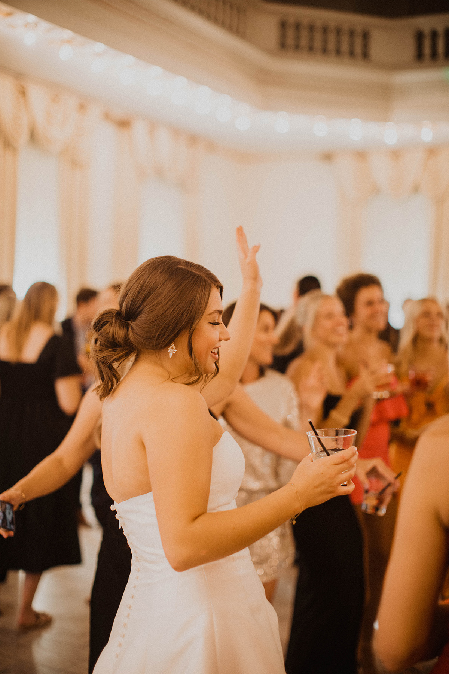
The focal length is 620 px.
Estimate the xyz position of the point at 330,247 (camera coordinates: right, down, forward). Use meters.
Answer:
(1.59, -1.34, 9.31)

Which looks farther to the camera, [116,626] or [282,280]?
[282,280]

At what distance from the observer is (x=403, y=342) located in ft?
13.3

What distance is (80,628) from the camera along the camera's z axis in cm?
312

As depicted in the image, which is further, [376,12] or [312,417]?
[376,12]

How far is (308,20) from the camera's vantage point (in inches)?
293

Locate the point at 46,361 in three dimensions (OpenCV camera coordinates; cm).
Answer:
(-100, 14, 348)

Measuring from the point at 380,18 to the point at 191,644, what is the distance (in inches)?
315

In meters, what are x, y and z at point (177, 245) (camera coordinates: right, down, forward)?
(-0.65, -1.26, 8.50)

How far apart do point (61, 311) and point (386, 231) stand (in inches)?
190

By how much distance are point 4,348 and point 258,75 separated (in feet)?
16.4

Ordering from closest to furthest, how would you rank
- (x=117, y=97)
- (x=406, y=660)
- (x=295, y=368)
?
1. (x=406, y=660)
2. (x=295, y=368)
3. (x=117, y=97)

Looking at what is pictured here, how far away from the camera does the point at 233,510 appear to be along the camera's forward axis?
4.14 feet

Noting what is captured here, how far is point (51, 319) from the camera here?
366 centimetres

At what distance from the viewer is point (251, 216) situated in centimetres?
940

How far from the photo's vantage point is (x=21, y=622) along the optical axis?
3.09 metres

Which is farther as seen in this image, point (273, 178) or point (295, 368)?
point (273, 178)

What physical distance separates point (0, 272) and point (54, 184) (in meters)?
1.27

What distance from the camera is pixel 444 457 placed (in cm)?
131

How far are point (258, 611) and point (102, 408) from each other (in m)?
0.62

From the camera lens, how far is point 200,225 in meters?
8.62

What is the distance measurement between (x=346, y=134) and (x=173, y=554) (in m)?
8.01

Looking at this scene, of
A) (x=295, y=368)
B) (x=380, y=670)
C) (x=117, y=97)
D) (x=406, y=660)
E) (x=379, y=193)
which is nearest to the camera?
(x=406, y=660)
